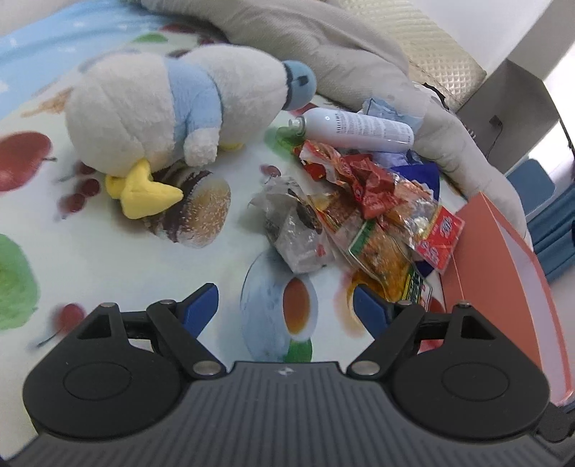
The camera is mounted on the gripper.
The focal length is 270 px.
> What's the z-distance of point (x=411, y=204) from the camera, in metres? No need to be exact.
0.35 metres.
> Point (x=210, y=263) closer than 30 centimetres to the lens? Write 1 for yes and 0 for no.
1
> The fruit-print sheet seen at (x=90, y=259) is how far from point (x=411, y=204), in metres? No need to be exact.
0.38 metres.
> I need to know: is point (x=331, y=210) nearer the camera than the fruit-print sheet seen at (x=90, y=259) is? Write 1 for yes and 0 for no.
0
